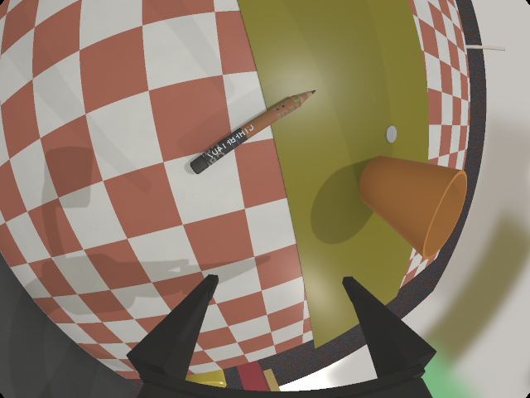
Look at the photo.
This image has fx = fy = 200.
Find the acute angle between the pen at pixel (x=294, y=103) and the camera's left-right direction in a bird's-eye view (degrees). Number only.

31

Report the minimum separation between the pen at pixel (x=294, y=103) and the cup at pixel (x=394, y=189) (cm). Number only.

10.2

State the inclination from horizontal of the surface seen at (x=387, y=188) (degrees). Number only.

82

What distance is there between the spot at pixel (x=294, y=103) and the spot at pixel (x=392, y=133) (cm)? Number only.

14.0

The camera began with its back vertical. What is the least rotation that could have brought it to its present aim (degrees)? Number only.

61

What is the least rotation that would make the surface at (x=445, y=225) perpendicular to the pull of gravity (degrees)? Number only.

82

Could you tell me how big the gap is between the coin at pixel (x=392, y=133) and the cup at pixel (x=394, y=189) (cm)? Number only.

1.8

